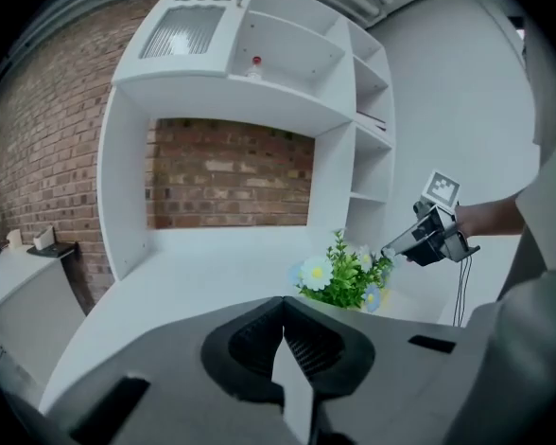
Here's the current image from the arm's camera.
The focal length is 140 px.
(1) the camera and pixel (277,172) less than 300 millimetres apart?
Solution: no
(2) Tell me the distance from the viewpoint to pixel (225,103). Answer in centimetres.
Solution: 36.7 centimetres
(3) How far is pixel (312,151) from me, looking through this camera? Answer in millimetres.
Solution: 704 millimetres
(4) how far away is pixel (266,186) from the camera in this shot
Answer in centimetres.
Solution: 66.6 centimetres
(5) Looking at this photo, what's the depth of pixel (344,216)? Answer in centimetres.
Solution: 47.2 centimetres
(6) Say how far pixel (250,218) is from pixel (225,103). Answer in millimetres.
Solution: 473 millimetres
